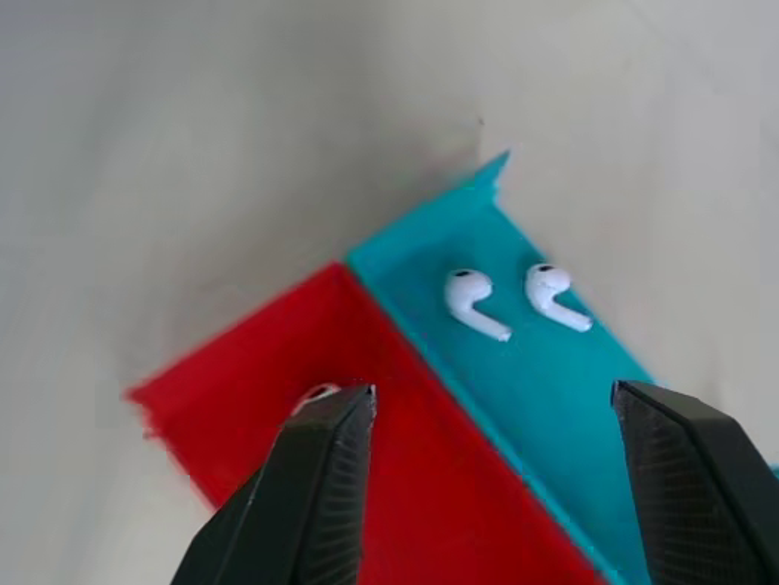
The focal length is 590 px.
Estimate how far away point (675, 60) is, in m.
0.336
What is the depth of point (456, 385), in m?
0.223
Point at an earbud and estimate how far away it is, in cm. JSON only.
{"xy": [466, 285], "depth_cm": 23.6}
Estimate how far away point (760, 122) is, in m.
0.332
